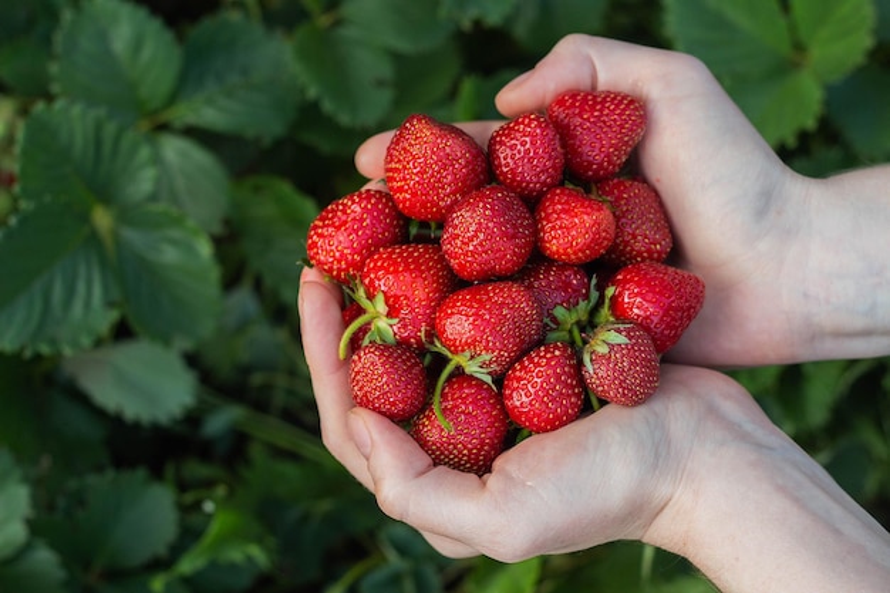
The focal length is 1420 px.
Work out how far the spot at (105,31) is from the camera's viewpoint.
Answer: Approx. 53 centimetres.
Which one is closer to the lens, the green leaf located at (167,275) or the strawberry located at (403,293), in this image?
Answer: The strawberry.
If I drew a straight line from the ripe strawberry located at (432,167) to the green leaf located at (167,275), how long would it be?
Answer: Approx. 14 centimetres.
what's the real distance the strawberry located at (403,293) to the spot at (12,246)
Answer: Approx. 16 centimetres.
